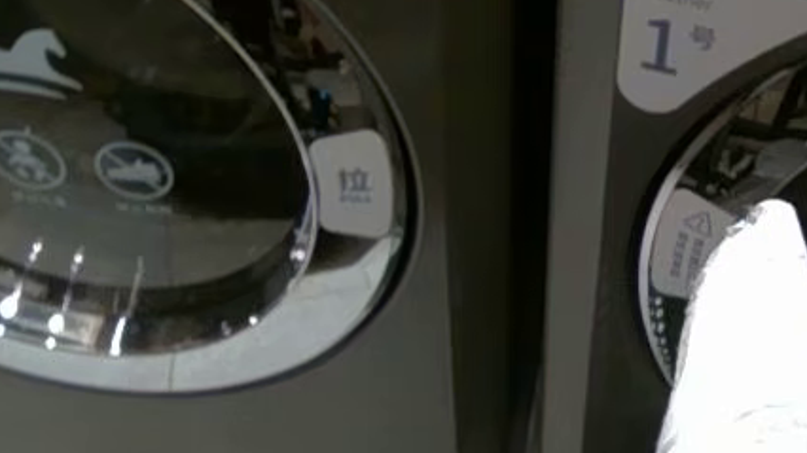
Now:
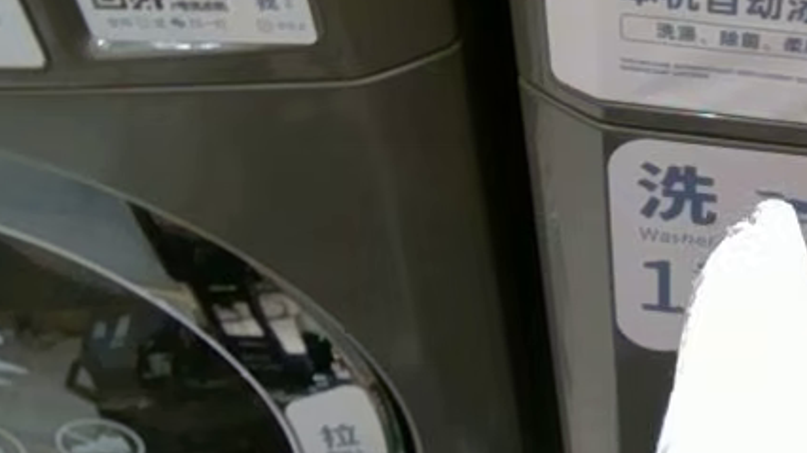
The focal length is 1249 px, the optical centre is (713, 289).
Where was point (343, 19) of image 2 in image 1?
out of view
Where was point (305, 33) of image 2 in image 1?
out of view
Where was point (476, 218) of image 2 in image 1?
out of view
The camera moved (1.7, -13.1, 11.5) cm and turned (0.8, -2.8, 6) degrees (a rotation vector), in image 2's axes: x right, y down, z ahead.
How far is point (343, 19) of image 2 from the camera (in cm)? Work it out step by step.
Match in image 1: out of view, so can't triangulate
Depth by eye ≈ 54.5 cm
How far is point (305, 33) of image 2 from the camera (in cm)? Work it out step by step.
Match in image 1: out of view, so can't triangulate
Depth by eye ≈ 54.7 cm
